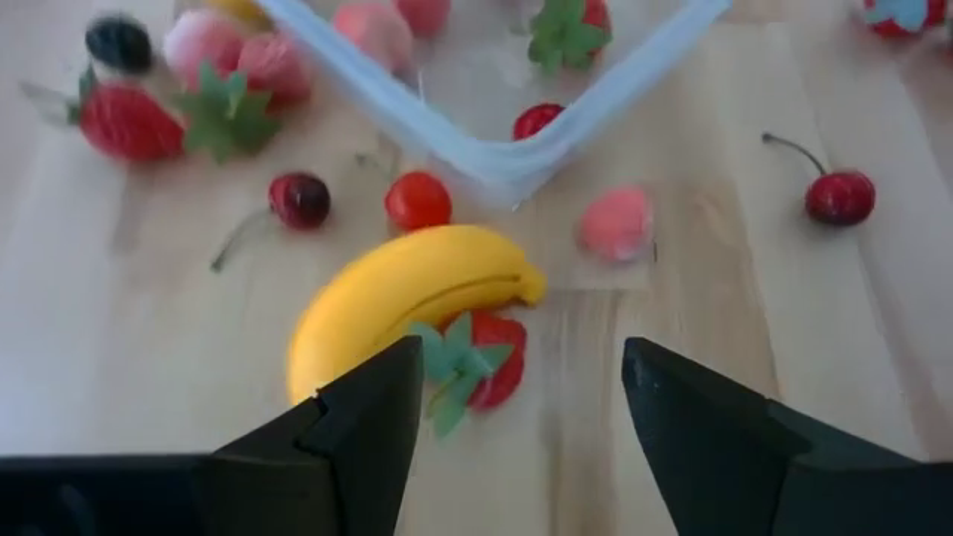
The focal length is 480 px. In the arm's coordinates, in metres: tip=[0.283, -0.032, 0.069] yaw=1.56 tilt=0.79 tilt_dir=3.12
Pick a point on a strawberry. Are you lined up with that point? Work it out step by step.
Strawberry: at (480, 362)
Spot straight below the gripper: (510, 399)
Error right in the picture ~ -0.010 m
Error up in the picture ~ 0.009 m
Picture right, in the arm's axes = (cos(yaw), sin(yaw)) = (cos(1.56), sin(1.56)) = (0.011, 1.000)
Picture up, in the arm's axes = (-sin(yaw), cos(yaw)) = (-1.000, 0.011)
Move = error right * picture right + error up * picture up = -0.010 * (0.011, 1.000) + 0.009 * (-1.000, 0.011) = (-0.009, -0.010) m
Target = tip + move = (0.283, -0.032) + (-0.009, -0.010) = (0.274, -0.042) m
Length of the move = sqrt((-0.009)**2 + (-0.010)**2) = 0.013 m
Lined up (within 0.02 m)? 0.013 < 0.02, so yes
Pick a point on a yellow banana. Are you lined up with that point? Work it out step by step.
Yellow banana: at (411, 298)
Spot straight below the gripper: (510, 399)
Error right in the picture ~ -0.032 m
Error up in the picture ~ 0.030 m
Picture right, in the arm's axes = (cos(yaw), sin(yaw)) = (cos(1.56), sin(1.56)) = (0.011, 1.000)
Picture up, in the arm's axes = (-sin(yaw), cos(yaw)) = (-1.000, 0.011)
Move = error right * picture right + error up * picture up = -0.032 * (0.011, 1.000) + 0.030 * (-1.000, 0.011) = (-0.030, -0.032) m
Target = tip + move = (0.283, -0.032) + (-0.030, -0.032) = (0.253, -0.064) m
Length of the move = sqrt((-0.030)**2 + (-0.032)**2) = 0.044 m
Lined up (within 0.02 m)? 0.044 >= 0.02, so no
